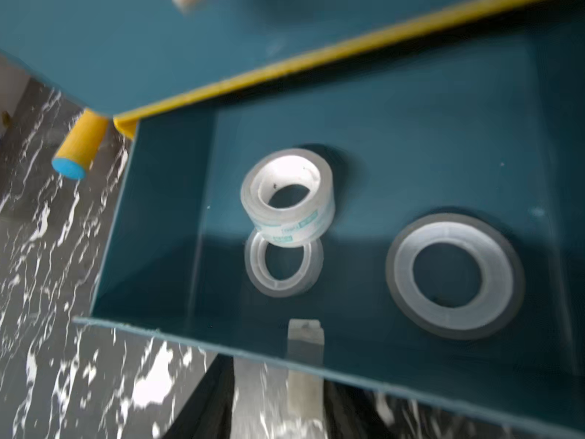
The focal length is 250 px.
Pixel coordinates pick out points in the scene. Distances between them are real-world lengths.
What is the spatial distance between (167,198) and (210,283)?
56 millimetres

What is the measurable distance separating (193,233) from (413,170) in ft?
0.437

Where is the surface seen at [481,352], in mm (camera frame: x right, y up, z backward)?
(76, -50, -104)

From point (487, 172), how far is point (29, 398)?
35.8 cm

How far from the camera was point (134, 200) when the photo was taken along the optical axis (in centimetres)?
12.2

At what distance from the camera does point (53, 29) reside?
0.076 m

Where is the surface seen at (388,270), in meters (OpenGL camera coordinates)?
(0.045, -0.023, -0.120)

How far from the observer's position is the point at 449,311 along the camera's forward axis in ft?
0.353

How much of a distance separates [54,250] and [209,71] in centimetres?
27.6

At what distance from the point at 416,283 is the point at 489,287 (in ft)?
0.085

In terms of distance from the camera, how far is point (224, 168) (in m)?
0.170

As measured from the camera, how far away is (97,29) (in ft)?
0.241

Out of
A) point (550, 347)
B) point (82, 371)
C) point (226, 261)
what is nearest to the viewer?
point (550, 347)

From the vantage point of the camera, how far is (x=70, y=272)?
0.218 m

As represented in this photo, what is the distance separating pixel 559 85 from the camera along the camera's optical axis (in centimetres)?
10.5

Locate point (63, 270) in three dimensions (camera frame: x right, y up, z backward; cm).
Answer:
(-22.0, -4.6, -22.3)

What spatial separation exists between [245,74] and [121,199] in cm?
8.3

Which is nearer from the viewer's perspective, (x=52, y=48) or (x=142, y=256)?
(x=52, y=48)

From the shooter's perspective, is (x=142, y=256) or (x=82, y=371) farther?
(x=82, y=371)

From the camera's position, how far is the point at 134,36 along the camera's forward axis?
73 mm

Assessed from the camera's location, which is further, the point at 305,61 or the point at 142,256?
the point at 142,256

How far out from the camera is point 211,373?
3.10 inches

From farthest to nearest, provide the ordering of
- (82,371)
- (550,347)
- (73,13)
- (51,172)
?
(51,172)
(82,371)
(550,347)
(73,13)
